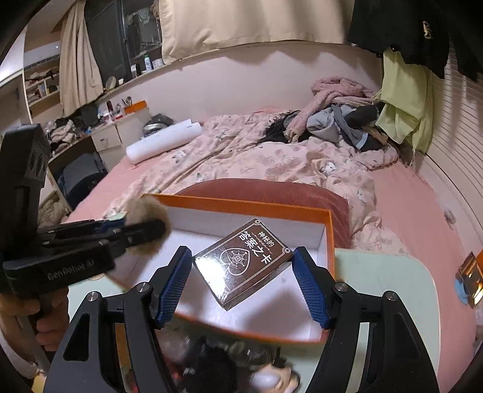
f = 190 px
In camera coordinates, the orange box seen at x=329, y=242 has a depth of 6.3 in.
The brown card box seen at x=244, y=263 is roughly 2.3 in across.
